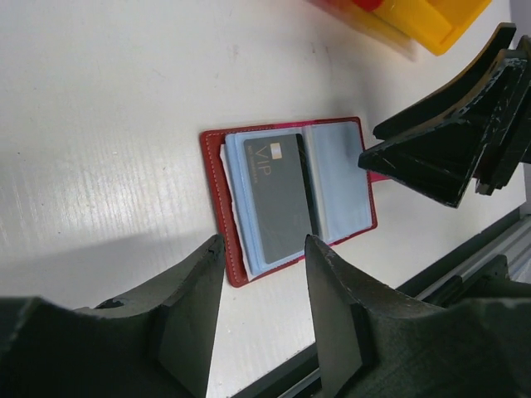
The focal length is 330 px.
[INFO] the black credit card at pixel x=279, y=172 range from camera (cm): 22.9
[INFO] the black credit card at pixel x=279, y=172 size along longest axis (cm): 8.4
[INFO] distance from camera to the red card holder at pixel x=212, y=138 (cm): 20.6
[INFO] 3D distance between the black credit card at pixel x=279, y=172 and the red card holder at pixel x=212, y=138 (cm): 5.2
